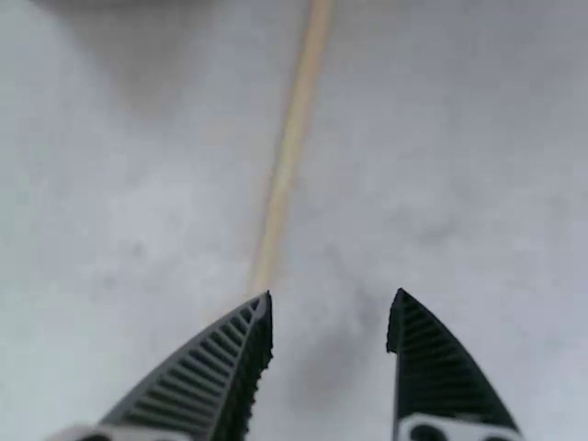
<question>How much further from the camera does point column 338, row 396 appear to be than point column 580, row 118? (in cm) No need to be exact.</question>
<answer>~5 cm</answer>
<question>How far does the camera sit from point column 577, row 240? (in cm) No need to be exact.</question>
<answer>~14 cm</answer>
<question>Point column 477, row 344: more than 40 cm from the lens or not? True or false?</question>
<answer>False</answer>
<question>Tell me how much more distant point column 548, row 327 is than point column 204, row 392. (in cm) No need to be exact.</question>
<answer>~6 cm</answer>
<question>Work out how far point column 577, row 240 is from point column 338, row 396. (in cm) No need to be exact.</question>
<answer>~10 cm</answer>
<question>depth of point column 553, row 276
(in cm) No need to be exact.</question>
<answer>~14 cm</answer>
